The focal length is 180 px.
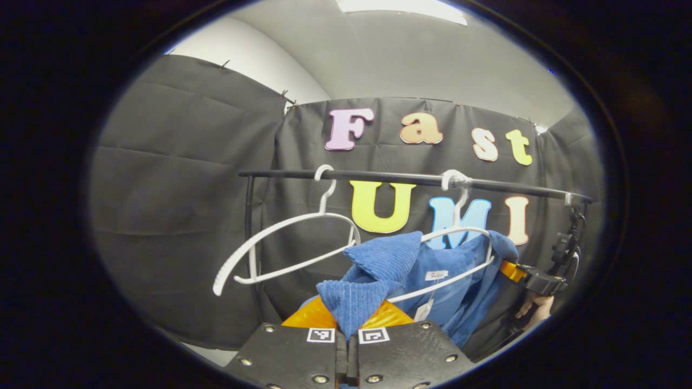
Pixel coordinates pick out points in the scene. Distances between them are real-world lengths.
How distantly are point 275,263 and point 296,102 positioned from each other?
1395mm

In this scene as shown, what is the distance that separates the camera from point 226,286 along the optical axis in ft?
2.265

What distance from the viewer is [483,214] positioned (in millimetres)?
662

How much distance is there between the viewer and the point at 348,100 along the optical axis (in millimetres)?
1023

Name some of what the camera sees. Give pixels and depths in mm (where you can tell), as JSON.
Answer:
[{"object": "blue garment", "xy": [378, 270]}, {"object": "rail", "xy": [400, 177], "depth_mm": 263}, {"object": "white hanger", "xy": [457, 216]}]

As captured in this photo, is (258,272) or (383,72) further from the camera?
(383,72)

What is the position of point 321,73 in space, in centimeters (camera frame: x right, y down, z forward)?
(-36.0, -209.6, 191.8)

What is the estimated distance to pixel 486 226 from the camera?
0.660 metres

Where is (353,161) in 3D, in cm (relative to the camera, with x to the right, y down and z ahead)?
(4.6, -22.2, 93.5)

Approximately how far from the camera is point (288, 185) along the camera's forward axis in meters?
0.969

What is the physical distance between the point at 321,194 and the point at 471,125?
99.8cm

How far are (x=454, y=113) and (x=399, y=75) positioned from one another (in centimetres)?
164.7

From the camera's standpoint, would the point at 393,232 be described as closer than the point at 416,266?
No

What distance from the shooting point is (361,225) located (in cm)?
83.3

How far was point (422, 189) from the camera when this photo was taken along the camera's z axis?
801 millimetres

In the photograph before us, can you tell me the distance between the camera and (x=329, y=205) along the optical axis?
90.5 cm

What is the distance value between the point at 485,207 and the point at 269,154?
1325 millimetres
